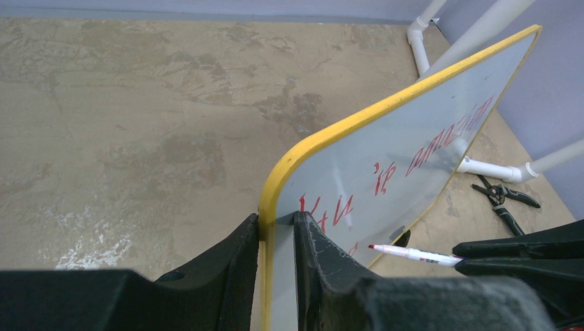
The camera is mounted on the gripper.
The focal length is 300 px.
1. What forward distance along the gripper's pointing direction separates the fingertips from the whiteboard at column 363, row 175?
Still 3.9 centimeters.
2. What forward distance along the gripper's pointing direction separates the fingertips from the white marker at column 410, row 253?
Still 3.2 centimeters.
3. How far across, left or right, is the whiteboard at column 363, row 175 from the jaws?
5.0 centimeters right, approximately.
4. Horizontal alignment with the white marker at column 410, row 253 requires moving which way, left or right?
For the white marker at column 410, row 253, it's right.
